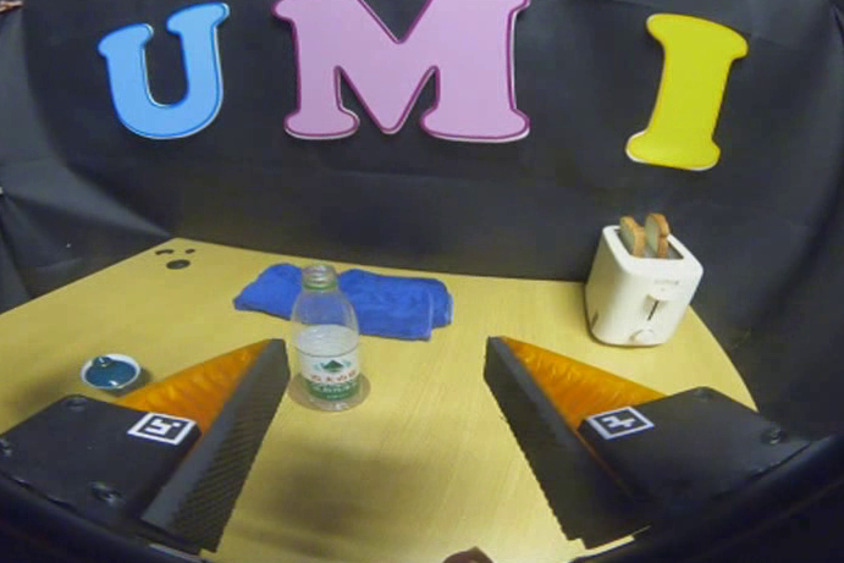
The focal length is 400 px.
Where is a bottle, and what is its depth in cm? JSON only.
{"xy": [327, 384], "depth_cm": 40.0}
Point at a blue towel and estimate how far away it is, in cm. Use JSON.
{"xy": [398, 302], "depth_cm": 66.4}
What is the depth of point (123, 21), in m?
0.597
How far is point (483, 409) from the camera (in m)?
0.426
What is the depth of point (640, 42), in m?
0.438
